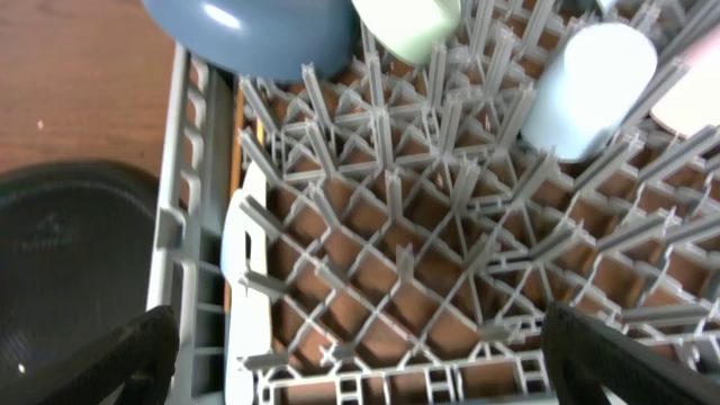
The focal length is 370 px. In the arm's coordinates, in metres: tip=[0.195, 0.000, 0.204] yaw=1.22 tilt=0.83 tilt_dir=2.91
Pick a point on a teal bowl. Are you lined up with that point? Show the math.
Teal bowl: pixel (411, 26)
Going straight down, the gripper lands at: (392, 347)
Gap right in the picture ≈ 0.027 m
Gap up in the picture ≈ 0.239 m
Picture right, in the arm's axes = (cos(yaw), sin(yaw)) = (cos(1.22), sin(1.22)) = (0.344, 0.939)
Picture up, in the arm's axes = (-sin(yaw), cos(yaw)) = (-0.939, 0.344)
Move = gap right · picture right + gap up · picture up = 0.027 · (0.344, 0.939) + 0.239 · (-0.939, 0.344) = (-0.215, 0.108) m
Target = tip + move = (0.195, 0.000) + (-0.215, 0.108) = (-0.020, 0.108) m
Length of the move = √((-0.215)² + 0.108²) = 0.241 m
Lined up (within 0.02 m)? 0.241 ≥ 0.02, so no
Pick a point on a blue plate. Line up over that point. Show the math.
Blue plate: pixel (249, 28)
Going straight down, the gripper lands at: (392, 347)
Gap right in the picture ≈ -0.095 m
Gap up in the picture ≈ 0.218 m
Picture right, in the arm's axes = (cos(yaw), sin(yaw)) = (cos(1.22), sin(1.22)) = (0.344, 0.939)
Picture up, in the arm's axes = (-sin(yaw), cos(yaw)) = (-0.939, 0.344)
Move = gap right · picture right + gap up · picture up = -0.095 · (0.344, 0.939) + 0.218 · (-0.939, 0.344) = (-0.237, -0.014) m
Target = tip + move = (0.195, 0.000) + (-0.237, -0.014) = (-0.042, -0.014) m
Length of the move = √((-0.237)² + (-0.014)²) = 0.237 m
Already lined up (within 0.02 m)? 0.237 ≥ 0.02, so no
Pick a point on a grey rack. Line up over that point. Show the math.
Grey rack: pixel (394, 226)
Going straight down, the gripper lands at: (392, 347)
Gap right in the picture ≈ 0.005 m
Gap up in the picture ≈ 0.098 m
Picture right, in the arm's axes = (cos(yaw), sin(yaw)) = (cos(1.22), sin(1.22)) = (0.344, 0.939)
Picture up, in the arm's axes = (-sin(yaw), cos(yaw)) = (-0.939, 0.344)
Move = gap right · picture right + gap up · picture up = 0.005 · (0.344, 0.939) + 0.098 · (-0.939, 0.344) = (-0.090, 0.038) m
Target = tip + move = (0.195, 0.000) + (-0.090, 0.038) = (0.105, 0.038) m
Length of the move = √((-0.090)² + 0.038²) = 0.098 m
Already lined up (within 0.02 m)? 0.098 ≥ 0.02, so no
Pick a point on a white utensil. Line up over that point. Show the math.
White utensil: pixel (242, 282)
Going straight down, the gripper lands at: (392, 347)
Gap right in the picture ≈ -0.094 m
Gap up in the picture ≈ 0.038 m
Picture right, in the arm's axes = (cos(yaw), sin(yaw)) = (cos(1.22), sin(1.22)) = (0.344, 0.939)
Picture up, in the arm's axes = (-sin(yaw), cos(yaw)) = (-0.939, 0.344)
Move = gap right · picture right + gap up · picture up = -0.094 · (0.344, 0.939) + 0.038 · (-0.939, 0.344) = (-0.068, -0.075) m
Target = tip + move = (0.195, 0.000) + (-0.068, -0.075) = (0.127, -0.075) m
Length of the move = √((-0.068)² + (-0.075)²) = 0.101 m
Already lined up (within 0.02 m)? 0.101 ≥ 0.02, so no
